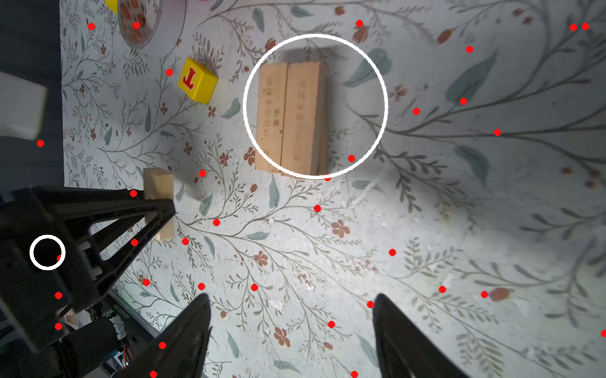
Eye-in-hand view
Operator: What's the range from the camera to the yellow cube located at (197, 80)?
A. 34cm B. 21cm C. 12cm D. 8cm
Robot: B. 21cm
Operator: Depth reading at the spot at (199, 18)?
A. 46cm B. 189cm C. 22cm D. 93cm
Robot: C. 22cm
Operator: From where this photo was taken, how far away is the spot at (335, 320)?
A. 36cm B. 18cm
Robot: B. 18cm
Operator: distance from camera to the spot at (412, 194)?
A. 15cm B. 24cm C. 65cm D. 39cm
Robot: A. 15cm
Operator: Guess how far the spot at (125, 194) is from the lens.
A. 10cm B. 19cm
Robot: B. 19cm
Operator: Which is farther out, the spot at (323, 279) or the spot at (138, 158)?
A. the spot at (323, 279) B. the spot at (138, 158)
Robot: B. the spot at (138, 158)
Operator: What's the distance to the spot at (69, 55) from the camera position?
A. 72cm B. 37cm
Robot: B. 37cm
